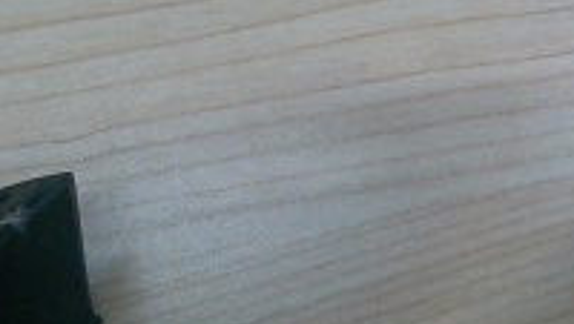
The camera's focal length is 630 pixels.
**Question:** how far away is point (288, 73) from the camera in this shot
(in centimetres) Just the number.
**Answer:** 12.1

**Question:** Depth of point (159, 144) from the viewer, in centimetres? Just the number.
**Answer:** 11.7

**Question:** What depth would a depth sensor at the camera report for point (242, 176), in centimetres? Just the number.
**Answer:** 11.3

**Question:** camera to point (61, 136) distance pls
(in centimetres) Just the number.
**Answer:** 11.9

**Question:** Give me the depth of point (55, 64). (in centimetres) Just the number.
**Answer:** 12.6

